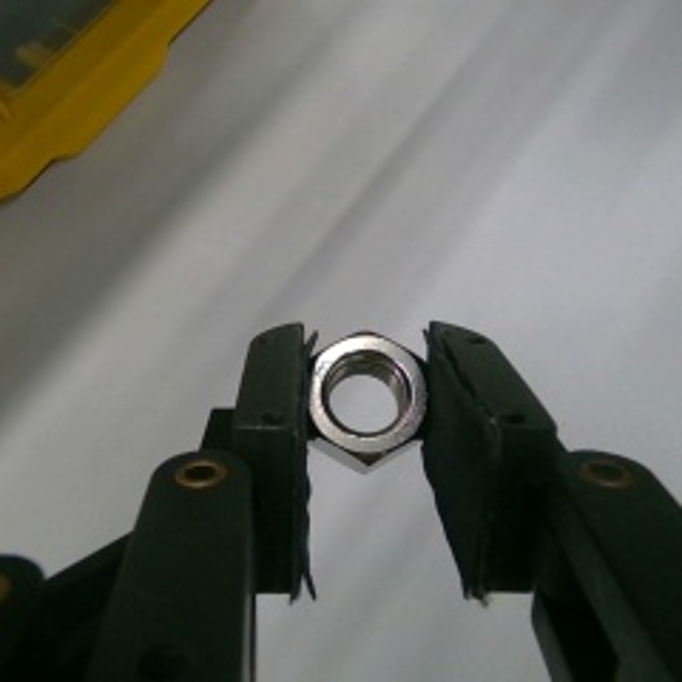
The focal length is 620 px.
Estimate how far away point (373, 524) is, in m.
0.179
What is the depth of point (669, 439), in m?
0.185
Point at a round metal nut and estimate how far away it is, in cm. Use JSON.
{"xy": [365, 356], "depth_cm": 9.3}
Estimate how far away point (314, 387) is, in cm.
9.1
